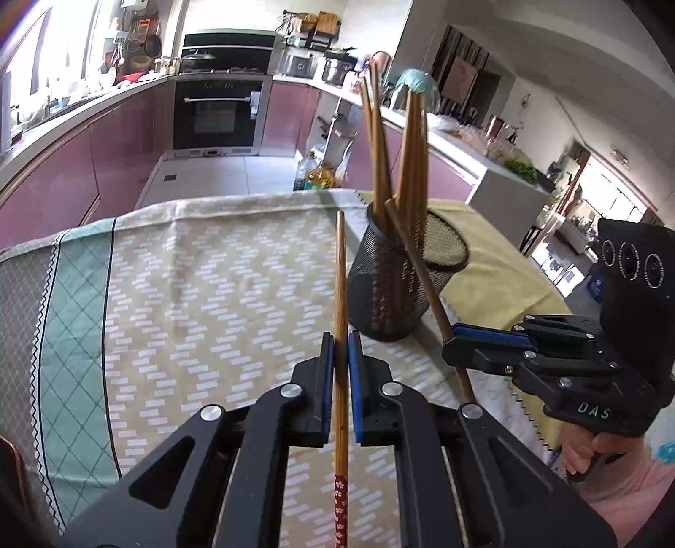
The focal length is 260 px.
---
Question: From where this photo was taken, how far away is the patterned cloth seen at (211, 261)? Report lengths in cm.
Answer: 23.1 cm

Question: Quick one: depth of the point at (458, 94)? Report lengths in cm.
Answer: 272.4 cm

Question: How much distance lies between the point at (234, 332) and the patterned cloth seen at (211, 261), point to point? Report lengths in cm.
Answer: 8.2 cm

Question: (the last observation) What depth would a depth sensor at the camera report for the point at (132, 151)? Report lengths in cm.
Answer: 100.2 cm

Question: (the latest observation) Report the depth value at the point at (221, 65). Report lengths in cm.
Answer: 153.1 cm

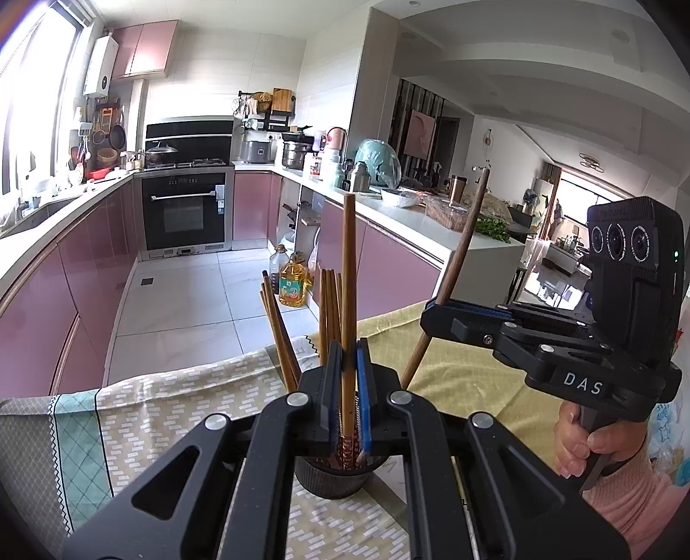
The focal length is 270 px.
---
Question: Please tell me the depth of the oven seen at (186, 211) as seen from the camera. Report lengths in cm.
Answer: 186.2 cm

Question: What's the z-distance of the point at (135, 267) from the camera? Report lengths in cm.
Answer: 167.9 cm

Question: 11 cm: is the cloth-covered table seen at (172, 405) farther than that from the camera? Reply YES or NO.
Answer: YES

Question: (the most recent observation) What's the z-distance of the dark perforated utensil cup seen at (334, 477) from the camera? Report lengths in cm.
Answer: 17.0 cm

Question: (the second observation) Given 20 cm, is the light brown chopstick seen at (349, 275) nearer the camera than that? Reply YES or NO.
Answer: YES

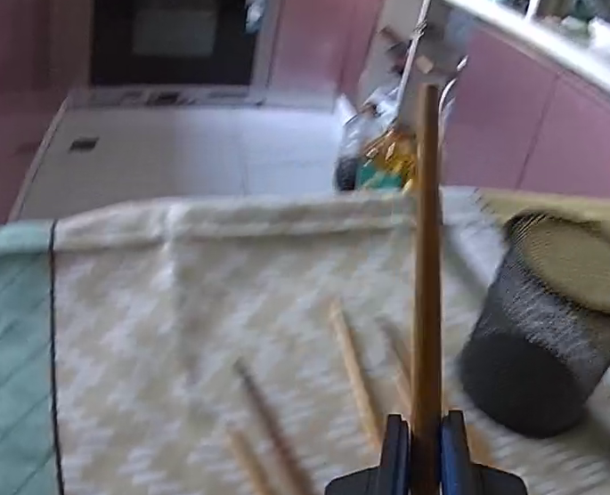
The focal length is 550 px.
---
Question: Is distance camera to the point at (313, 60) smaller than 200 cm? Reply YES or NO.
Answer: NO

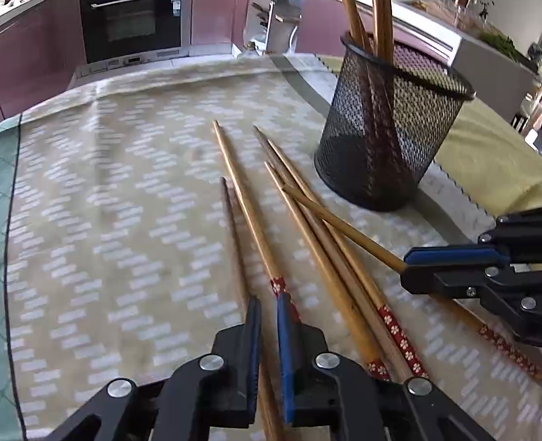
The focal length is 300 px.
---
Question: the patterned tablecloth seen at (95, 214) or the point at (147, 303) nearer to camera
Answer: the point at (147, 303)

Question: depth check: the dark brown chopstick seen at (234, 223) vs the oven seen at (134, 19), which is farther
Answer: the oven

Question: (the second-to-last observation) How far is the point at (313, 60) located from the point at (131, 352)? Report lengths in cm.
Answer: 229.8 cm

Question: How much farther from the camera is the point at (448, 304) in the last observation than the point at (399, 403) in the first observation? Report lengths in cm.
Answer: 8.1 cm

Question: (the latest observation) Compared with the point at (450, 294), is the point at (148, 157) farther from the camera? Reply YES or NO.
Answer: YES

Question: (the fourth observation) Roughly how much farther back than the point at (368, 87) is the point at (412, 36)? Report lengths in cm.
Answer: 50.6 cm

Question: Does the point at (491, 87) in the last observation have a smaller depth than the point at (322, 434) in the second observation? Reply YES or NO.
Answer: NO

